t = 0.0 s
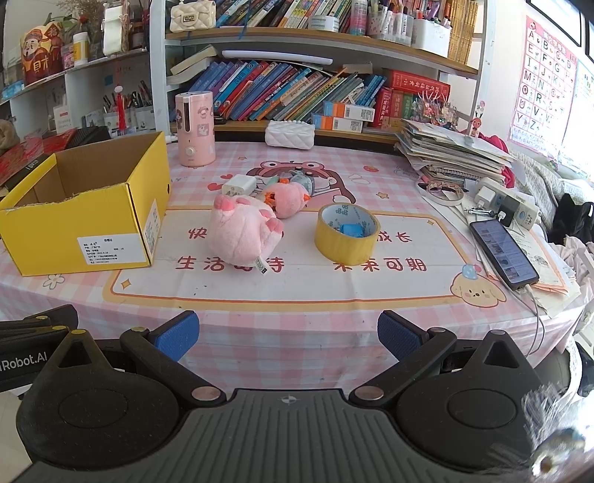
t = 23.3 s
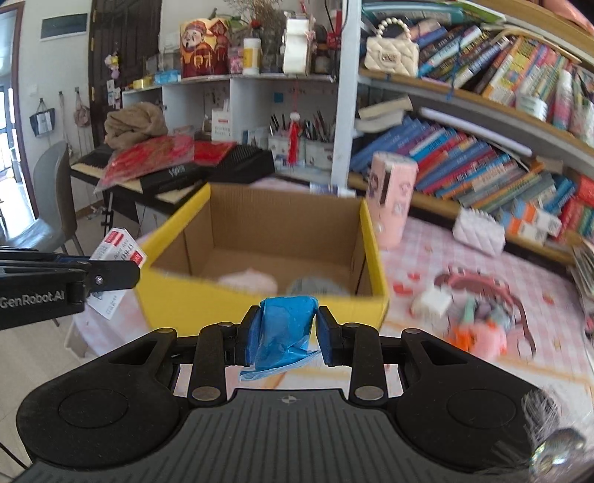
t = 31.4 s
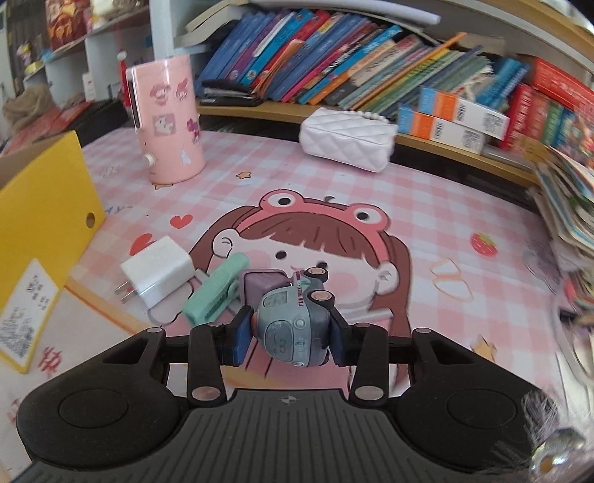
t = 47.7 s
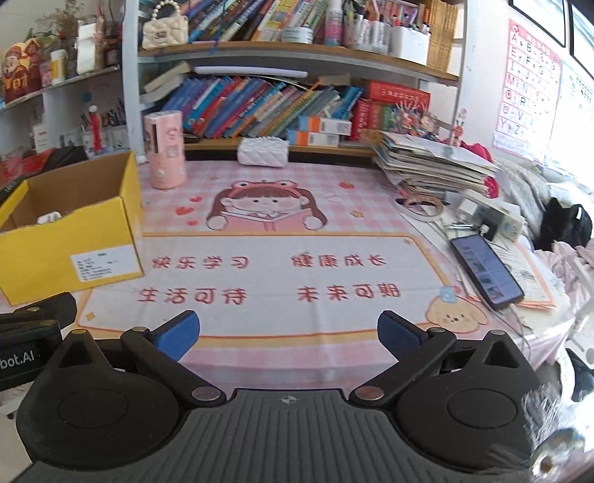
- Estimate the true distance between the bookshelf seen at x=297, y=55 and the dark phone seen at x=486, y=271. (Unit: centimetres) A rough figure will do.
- The vector from the bookshelf seen at x=297, y=55 to the dark phone seen at x=486, y=271 has a length of 72cm.
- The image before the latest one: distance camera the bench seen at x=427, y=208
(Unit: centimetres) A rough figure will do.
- Measured from the camera, the bench seen at x=427, y=208 is 30cm away.
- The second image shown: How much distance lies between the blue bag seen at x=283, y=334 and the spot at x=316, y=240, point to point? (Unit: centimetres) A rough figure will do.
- From the blue bag seen at x=283, y=334 to the spot at x=316, y=240 it is 31cm.
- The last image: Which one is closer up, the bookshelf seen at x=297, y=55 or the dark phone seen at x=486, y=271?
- Comparing the bookshelf seen at x=297, y=55 and the dark phone seen at x=486, y=271, the smaller distance from the camera belongs to the dark phone.
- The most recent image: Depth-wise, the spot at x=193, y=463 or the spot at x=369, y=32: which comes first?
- Between the spot at x=193, y=463 and the spot at x=369, y=32, the one that comes first in depth is the spot at x=193, y=463.
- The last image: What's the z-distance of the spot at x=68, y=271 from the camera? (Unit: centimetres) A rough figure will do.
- The spot at x=68, y=271 appears at a camera distance of 27cm.
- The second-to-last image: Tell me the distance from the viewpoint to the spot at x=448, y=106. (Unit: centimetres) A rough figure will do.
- The distance from the camera to the spot at x=448, y=106 is 32cm.
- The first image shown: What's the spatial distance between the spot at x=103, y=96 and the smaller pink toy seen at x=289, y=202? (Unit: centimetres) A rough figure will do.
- The spot at x=103, y=96 and the smaller pink toy seen at x=289, y=202 are 103cm apart.
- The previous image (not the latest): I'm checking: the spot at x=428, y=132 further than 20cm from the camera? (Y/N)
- Y
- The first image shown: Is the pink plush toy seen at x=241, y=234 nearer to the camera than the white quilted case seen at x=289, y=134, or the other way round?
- Comparing how far the white quilted case seen at x=289, y=134 and the pink plush toy seen at x=241, y=234 are from the camera, the nearer is the pink plush toy.
